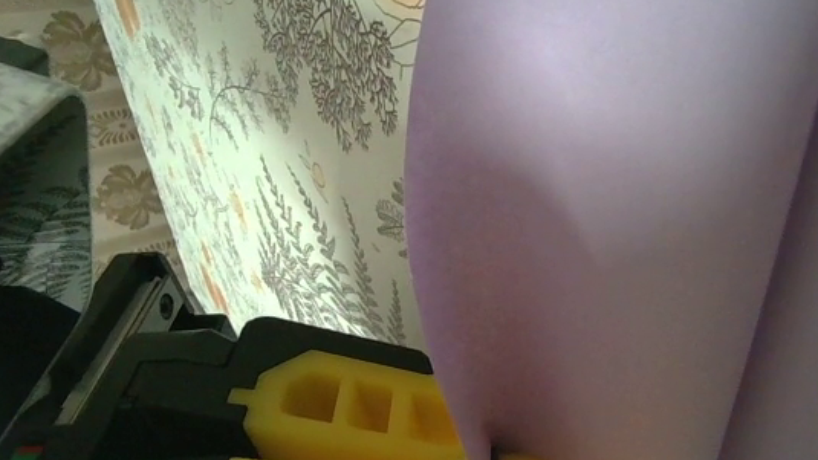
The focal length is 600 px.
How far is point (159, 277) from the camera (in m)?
0.14
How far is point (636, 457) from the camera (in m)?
0.07
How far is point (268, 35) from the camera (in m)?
0.17
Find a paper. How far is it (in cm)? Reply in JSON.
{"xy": [624, 46], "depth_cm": 5.5}
